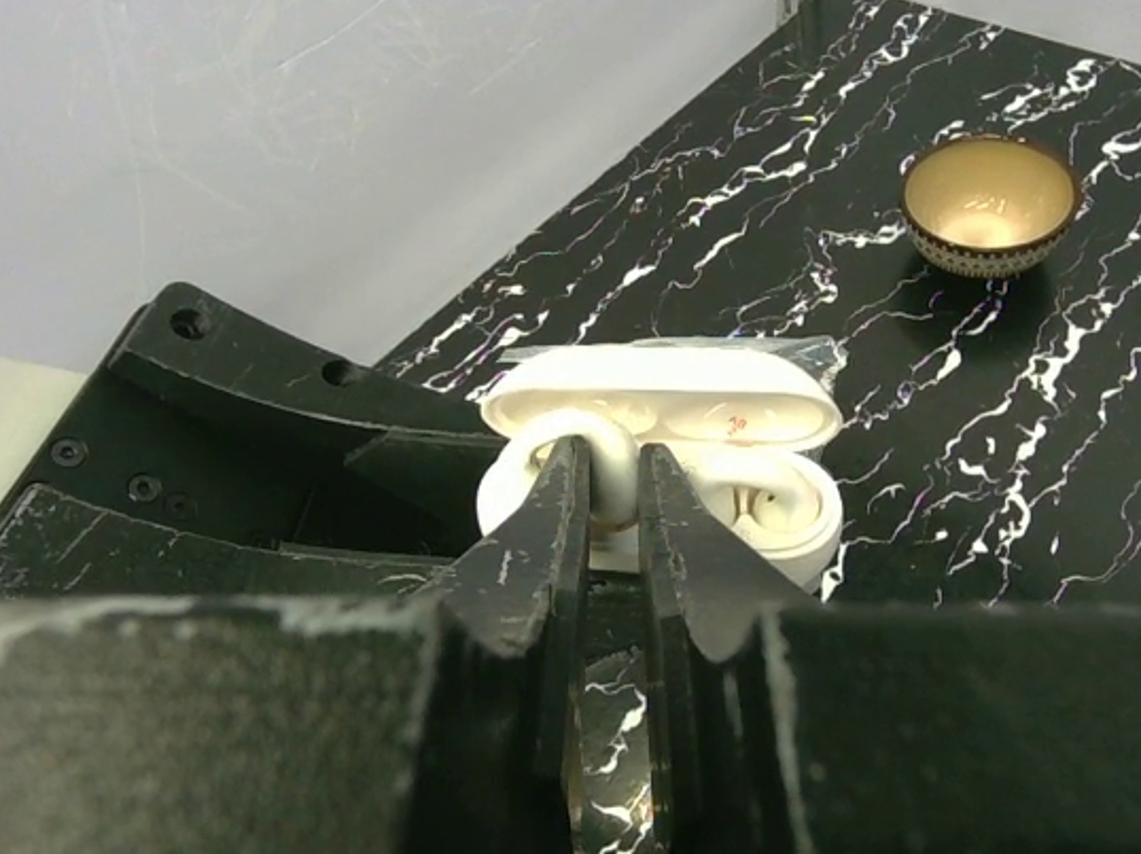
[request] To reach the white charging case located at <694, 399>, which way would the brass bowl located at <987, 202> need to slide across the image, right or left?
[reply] Left
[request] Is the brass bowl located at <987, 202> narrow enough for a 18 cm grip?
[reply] Yep
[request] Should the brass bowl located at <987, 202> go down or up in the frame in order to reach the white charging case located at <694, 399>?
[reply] Down
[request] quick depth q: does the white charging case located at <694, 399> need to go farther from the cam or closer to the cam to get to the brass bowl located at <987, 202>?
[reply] Farther
